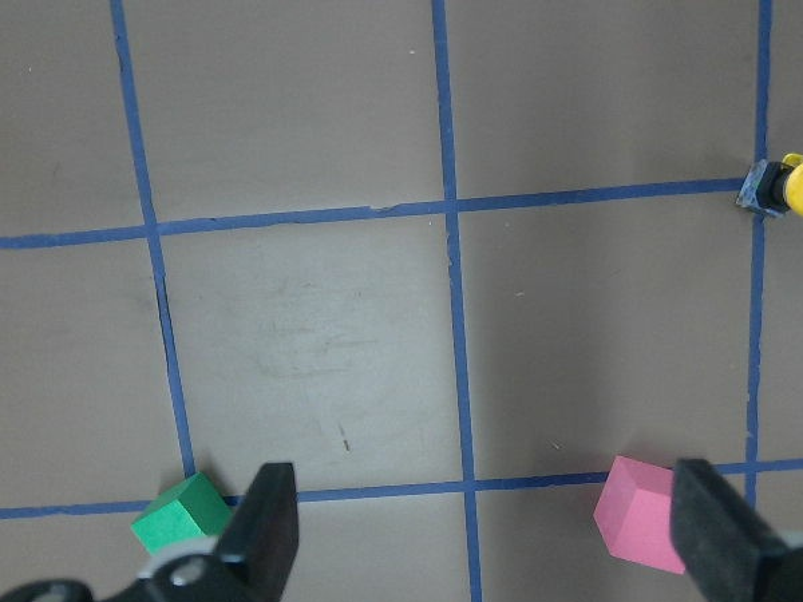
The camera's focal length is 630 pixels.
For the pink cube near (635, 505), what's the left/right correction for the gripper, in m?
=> 0.129m right
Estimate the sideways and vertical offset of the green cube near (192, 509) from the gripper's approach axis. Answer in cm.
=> 21.6cm left, 18.1cm down
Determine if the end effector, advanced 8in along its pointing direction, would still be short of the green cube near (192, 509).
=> yes
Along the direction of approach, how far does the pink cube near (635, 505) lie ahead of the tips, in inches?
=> 11.2in
